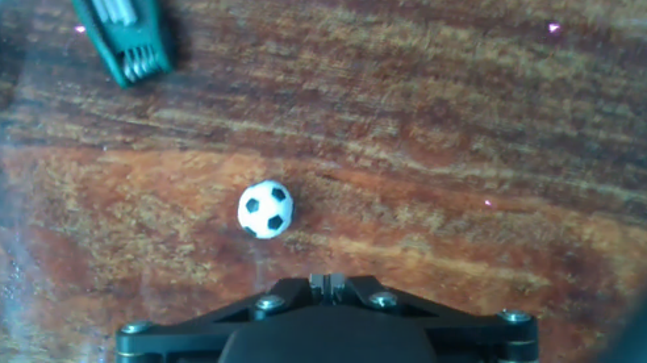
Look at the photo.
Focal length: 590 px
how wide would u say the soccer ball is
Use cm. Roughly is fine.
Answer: Around 3 cm
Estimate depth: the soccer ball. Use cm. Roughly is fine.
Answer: Around 36 cm
